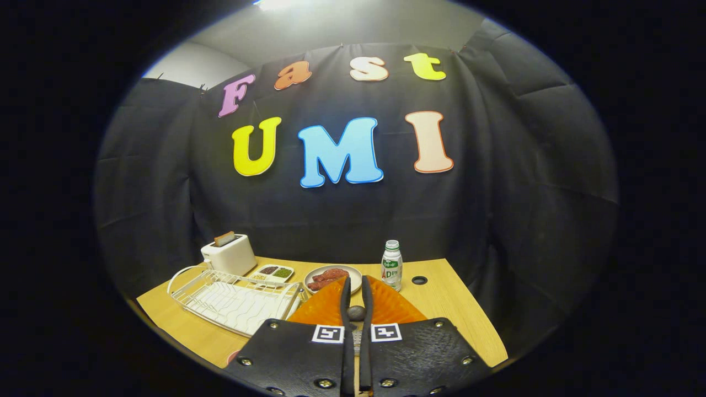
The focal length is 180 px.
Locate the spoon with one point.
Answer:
(356, 313)

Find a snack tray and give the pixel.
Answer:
(271, 272)

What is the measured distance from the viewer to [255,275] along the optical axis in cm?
56.0

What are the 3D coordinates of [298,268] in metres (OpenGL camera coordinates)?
(-0.237, -0.289, -0.655)

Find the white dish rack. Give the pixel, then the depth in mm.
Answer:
[237,300], 386 mm

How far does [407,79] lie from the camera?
0.585 metres

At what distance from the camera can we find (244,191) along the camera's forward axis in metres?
0.744

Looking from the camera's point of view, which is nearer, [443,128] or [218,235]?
[443,128]

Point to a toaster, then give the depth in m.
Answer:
(229, 255), 0.501 m

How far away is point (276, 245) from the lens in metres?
0.754

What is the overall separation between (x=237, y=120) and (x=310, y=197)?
2.192 ft

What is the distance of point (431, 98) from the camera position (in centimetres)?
58.6

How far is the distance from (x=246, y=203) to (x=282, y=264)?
37.4 cm

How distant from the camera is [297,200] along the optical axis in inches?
28.20

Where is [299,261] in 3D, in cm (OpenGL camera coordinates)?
(-26.3, -28.7, -74.4)

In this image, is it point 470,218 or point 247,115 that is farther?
point 247,115

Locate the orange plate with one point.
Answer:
(386,306)

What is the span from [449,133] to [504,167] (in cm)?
27.5

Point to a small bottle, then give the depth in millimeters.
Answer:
[391,264], 444 millimeters

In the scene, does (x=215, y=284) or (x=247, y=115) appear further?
(x=247, y=115)

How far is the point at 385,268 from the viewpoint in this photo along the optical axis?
45.5 centimetres

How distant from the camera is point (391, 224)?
679 mm

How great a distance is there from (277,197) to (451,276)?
767 mm
